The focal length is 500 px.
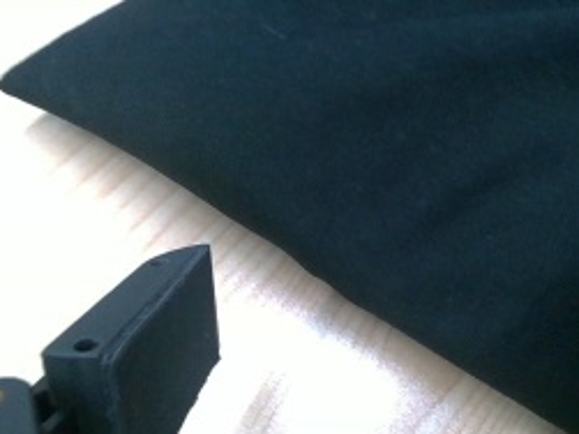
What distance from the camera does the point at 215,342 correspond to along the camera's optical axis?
0.321 ft

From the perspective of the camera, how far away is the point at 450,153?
134 millimetres

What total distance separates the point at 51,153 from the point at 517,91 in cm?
15.3

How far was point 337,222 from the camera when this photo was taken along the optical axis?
12.4cm

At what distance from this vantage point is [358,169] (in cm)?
13.2

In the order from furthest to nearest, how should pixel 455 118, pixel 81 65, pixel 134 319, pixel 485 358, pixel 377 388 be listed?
pixel 81 65 > pixel 455 118 > pixel 377 388 > pixel 485 358 > pixel 134 319

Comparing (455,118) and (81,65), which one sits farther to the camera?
(81,65)

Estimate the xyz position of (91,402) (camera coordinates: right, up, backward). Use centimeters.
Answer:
(-2.5, -2.4, -6.6)

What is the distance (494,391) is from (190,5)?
0.15m

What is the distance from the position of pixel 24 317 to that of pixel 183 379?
0.274 feet

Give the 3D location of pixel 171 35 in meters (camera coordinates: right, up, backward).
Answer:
(-0.037, 0.058, -0.171)

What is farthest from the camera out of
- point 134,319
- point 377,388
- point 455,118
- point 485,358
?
point 455,118

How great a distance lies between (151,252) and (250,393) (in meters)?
0.05

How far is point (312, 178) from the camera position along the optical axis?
0.428 feet

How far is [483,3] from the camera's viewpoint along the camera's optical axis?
17.0 cm

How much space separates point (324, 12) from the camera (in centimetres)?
17.5

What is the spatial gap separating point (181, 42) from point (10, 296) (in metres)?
0.09

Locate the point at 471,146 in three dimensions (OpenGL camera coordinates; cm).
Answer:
(5.1, 2.0, -13.6)

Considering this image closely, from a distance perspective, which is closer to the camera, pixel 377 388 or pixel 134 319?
pixel 134 319

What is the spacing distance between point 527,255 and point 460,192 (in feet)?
0.08

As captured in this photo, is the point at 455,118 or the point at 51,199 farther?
the point at 51,199

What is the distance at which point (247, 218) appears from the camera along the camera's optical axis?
0.13 meters

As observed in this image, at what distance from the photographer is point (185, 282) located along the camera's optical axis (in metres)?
0.09
